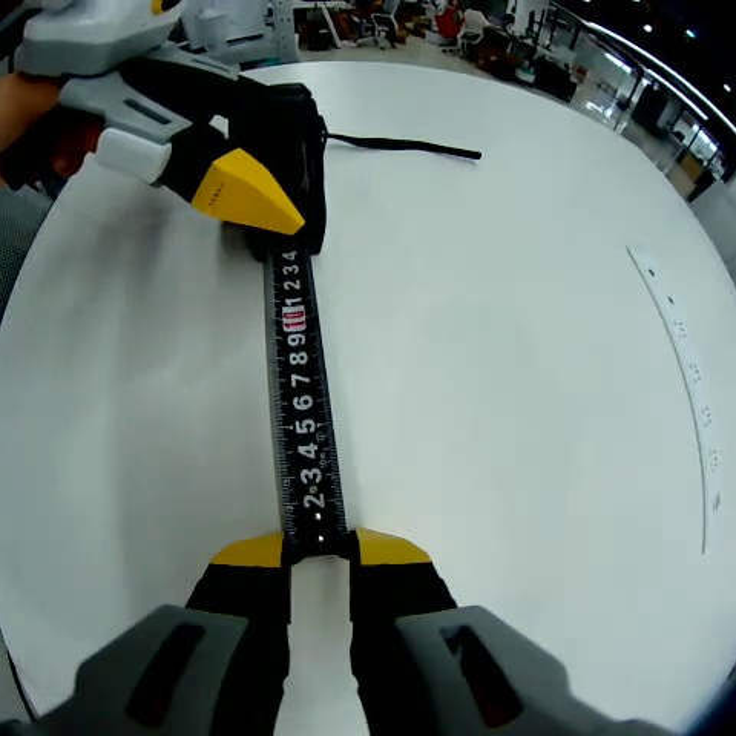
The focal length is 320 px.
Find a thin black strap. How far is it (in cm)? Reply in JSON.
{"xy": [388, 144], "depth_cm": 20.9}
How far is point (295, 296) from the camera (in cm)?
14.3
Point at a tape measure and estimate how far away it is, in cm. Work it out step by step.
Position in the image: (307, 463)
Endpoints: (273, 406), (331, 401)
Size in the image = √((331 − 273)² + (406 − 401)²) = 58 px
Real size ≈ 2.3 cm
Distance = focal length × real size ÷ size in the image = 320 × 2.3 ÷ 58 = 12.7 cm
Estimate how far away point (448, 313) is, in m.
0.16
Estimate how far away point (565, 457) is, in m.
0.13
